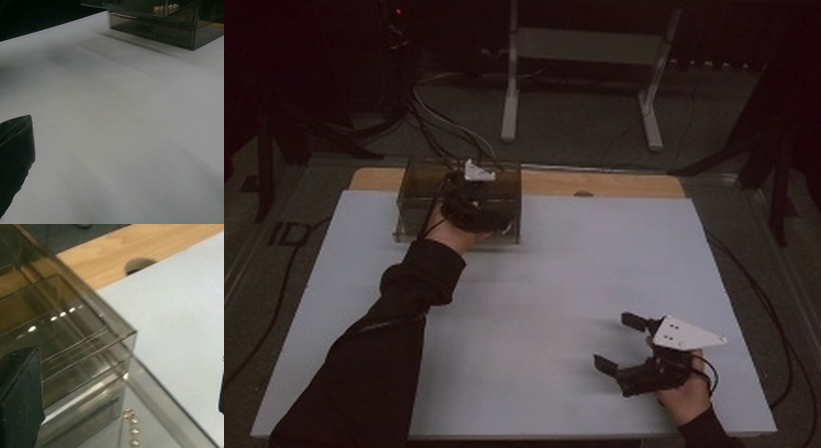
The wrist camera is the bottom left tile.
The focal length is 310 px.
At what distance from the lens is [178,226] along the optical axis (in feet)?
1.50

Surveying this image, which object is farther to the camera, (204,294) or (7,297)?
(204,294)

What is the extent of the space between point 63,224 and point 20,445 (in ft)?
5.38

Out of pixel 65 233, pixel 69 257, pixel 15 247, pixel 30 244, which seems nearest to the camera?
pixel 30 244

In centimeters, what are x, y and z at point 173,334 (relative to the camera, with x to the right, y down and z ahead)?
(5.9, -0.1, 30.0)

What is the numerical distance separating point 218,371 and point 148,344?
0.07 meters

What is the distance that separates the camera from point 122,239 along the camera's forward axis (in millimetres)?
428

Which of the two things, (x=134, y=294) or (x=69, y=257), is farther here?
(x=69, y=257)

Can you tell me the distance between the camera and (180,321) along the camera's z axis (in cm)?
31.1

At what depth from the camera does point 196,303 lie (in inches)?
12.97

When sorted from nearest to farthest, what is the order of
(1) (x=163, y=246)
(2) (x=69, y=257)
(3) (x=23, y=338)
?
(3) (x=23, y=338) < (2) (x=69, y=257) < (1) (x=163, y=246)

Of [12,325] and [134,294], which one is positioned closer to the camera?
[12,325]

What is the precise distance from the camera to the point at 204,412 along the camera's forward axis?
0.820 feet

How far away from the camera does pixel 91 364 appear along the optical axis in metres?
0.15

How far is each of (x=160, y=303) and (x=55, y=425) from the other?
192 millimetres

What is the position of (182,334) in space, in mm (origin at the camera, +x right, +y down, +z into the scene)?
(67, -1, 301)

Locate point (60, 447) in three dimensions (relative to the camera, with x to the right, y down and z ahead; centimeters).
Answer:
(-3.5, 7.5, 20.3)

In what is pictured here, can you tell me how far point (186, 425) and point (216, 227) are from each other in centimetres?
39.1

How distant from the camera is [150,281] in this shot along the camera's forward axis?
34.5 cm

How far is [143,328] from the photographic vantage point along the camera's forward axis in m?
0.30

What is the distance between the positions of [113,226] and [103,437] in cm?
152.0

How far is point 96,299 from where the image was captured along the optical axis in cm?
17.2

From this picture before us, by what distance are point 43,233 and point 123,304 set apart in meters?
1.36
